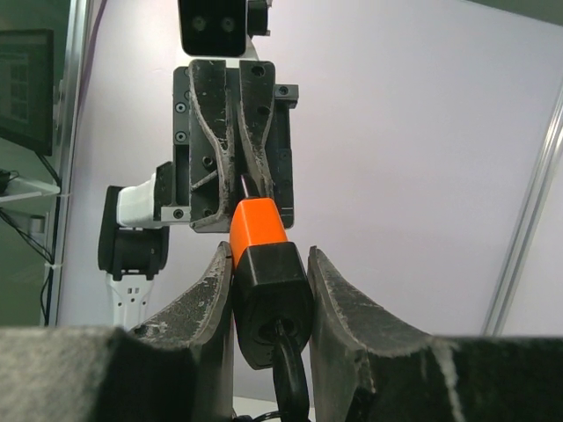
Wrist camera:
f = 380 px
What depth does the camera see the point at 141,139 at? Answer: 30.8 inches from the camera.
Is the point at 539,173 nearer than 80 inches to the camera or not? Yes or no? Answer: Yes
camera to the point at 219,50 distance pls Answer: Roughly 8.9 inches from the viewpoint.
